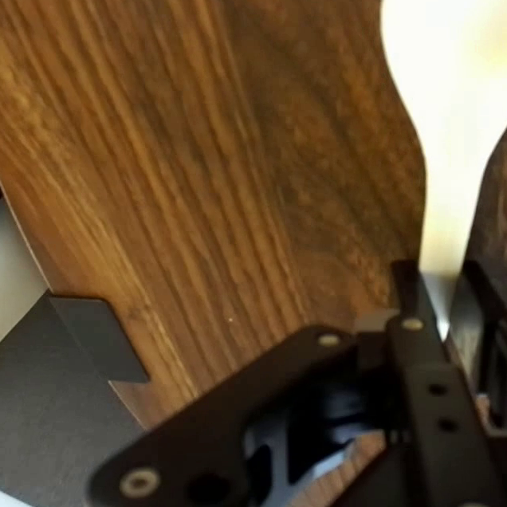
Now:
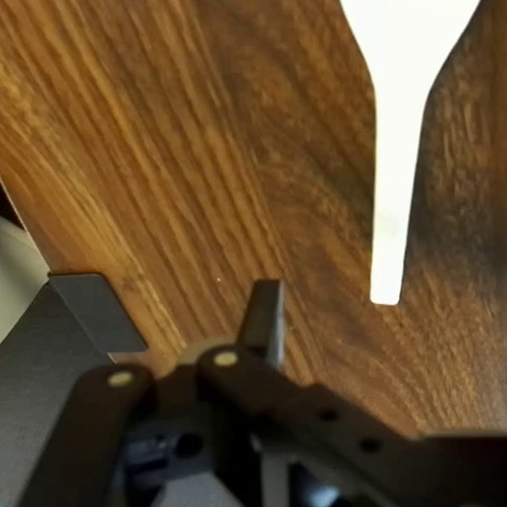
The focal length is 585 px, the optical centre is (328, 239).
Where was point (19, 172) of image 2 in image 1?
[24, 187]
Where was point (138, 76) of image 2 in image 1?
[158, 98]
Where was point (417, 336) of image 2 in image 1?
hidden
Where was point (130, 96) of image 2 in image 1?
[148, 118]
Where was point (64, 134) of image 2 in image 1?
[75, 152]
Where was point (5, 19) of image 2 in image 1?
[18, 25]
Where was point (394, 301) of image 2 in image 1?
hidden
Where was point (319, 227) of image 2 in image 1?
[346, 277]
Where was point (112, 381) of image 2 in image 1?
on the gripper
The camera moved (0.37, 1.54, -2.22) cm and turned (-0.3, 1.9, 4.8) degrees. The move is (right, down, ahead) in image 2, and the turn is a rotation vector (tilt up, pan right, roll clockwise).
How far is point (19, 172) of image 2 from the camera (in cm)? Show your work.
Same point in image 1: (24, 187)
Lens distortion: small
With the camera's turn undone = (24, 187) rotated by (0.3, -1.9, -4.8) degrees = (-5, 210)
Disparity in y = 210 − 172 = 38 px
Pixels from centre = 210 − 239 = -29 px
Depth = (focal length × move down − pixels from centre × move ahead) ÷ disparity = (585 × 1.54 − (-29) × (-2.22)) ÷ 38 = (900.9 − 64.38) ÷ 38 = 836.52 ÷ 38 = 22.0 cm
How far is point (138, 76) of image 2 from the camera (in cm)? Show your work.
Same point in image 1: (158, 98)
Lens distortion: small
With the camera's turn undone = (158, 98) rotated by (0.3, -1.9, -4.8) degrees = (125, 109)
Disparity in y = 109 − 76 = 33 px
Pixels from centre = 109 − 239 = -130 px
Depth = (focal length × move down − pixels from centre × move ahead) ÷ disparity = (585 × 1.54 − (-130) × (-2.22)) ÷ 33 = (900.9 − 288.6) ÷ 33 = 612.3 ÷ 33 = 18.6 cm
